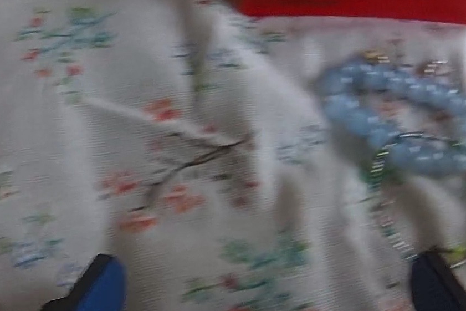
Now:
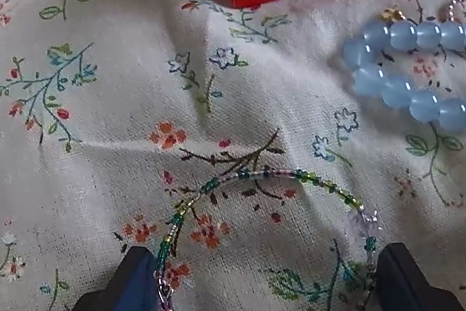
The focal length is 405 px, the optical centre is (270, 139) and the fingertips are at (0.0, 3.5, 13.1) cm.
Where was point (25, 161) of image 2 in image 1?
[31, 104]
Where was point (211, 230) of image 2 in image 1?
[181, 199]
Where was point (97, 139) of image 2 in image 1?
[99, 100]
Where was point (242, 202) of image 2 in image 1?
[212, 182]
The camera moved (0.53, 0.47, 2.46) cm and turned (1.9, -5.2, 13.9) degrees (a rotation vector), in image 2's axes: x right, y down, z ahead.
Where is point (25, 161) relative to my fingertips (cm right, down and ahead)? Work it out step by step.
Same point in image 1: (31, 104)
Lens distortion: significant, but it mostly cancels in the depth
Without the rotation = (31, 104) rotated by (-1.9, 5.2, -13.9) degrees = (78, 170)
Disparity in x = 78 - 25 = 53 px
Pixels from centre = 78 - 270 = -192 px
Depth = (focal length * move right - pixels from centre * move ahead) / disparity = (405 * 0.53 - (-192) * 2.46) / 53 = (214.65 - (-472.32)) / 53 = 686.97 / 53 = 13.0 cm
Right of the camera ≈ -9.1 cm
Down from the camera ≈ 0.8 cm
From the fingertips = (right, down, depth) - fingertips = (-9.1, 0.8, 13.0) - (0.0, 3.5, 13.1) = (-9.1, -2.7, -0.1) cm
Between the fingers? no
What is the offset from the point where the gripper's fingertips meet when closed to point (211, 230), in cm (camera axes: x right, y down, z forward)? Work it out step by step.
Same point in image 1: (181, 199)
Lens distortion: small
Without the rotation = (181, 199) rotated by (-1.9, 5.2, -13.9) degrees = (236, 227)
Disparity in x = 236 - 211 = 25 px
Pixels from centre = 236 - 270 = -34 px
Depth = (focal length * move right - pixels from centre * move ahead) / disparity = (405 * 0.53 - (-34) * 2.46) / 25 = (214.65 - (-83.64)) / 25 = 298.29 / 25 = 11.9 cm
Right of the camera = (x - centre x) * depth / focal length = (211 - 270) * 11.9 / 405 = -1.7 cm
Down from the camera = (y - centre y) * depth / focal length = (230 - 139) * 11.9 / 405 = 2.7 cm
From the fingertips = (right, down, depth) - fingertips = (-1.7, 2.7, 11.9) - (0.0, 3.5, 13.1) = (-1.7, -0.8, -1.2) cm
Between the fingers? yes
